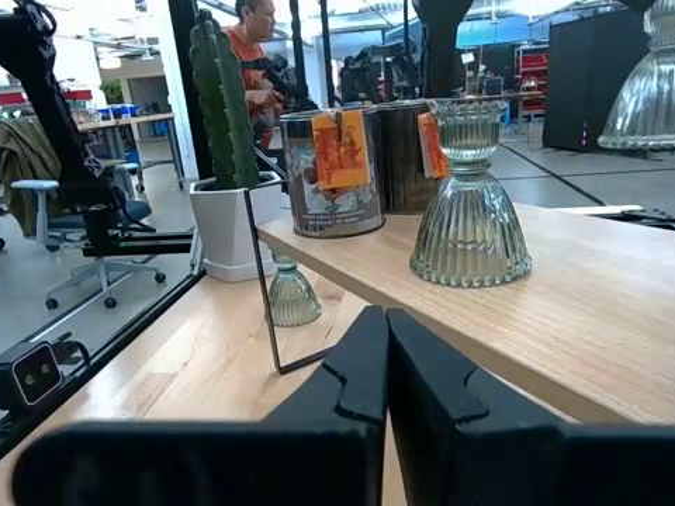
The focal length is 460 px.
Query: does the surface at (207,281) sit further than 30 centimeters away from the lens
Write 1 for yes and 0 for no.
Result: 1
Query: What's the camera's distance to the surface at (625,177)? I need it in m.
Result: 4.051 meters.
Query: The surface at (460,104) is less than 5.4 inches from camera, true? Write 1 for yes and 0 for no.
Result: 0
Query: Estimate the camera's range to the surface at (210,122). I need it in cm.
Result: 62.9 centimeters.
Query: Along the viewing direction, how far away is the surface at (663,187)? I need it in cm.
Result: 362.9 centimeters.
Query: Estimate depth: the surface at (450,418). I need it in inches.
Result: 2.4 inches.
